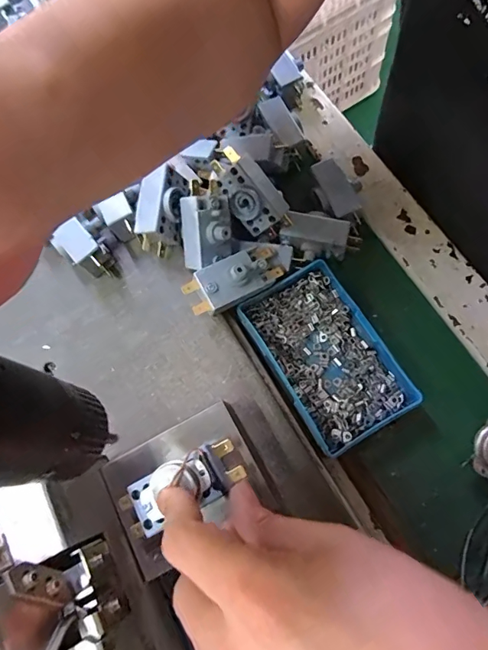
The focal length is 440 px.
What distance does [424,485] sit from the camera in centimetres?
27.6

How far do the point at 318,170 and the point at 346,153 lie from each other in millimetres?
43

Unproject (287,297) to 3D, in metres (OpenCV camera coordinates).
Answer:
(0.030, -0.019, 0.307)

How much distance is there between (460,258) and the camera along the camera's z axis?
12.24 inches

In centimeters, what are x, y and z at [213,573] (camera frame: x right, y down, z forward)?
(-1.1, 8.8, 15.5)

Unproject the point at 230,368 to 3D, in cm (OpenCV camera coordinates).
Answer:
(-0.9, 2.8, 28.1)

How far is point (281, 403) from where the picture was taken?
28.0 cm

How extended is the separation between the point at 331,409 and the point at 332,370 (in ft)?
0.090

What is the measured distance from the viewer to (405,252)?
0.316m

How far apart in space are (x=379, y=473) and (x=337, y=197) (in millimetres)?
191

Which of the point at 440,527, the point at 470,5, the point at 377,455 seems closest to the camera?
the point at 470,5

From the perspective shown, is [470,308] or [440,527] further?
[470,308]

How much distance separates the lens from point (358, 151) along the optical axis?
1.129 feet

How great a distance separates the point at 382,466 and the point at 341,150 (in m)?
0.239

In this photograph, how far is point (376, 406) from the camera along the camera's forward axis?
0.934ft

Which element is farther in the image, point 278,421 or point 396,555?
point 278,421

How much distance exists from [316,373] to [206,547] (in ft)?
0.522

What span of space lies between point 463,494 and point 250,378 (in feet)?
0.483

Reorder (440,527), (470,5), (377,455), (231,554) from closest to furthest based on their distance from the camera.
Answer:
(231,554) → (470,5) → (440,527) → (377,455)

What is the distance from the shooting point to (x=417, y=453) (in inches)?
11.42

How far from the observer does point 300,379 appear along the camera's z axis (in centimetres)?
29.6

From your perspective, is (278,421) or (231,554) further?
(278,421)

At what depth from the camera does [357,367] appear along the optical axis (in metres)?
0.297
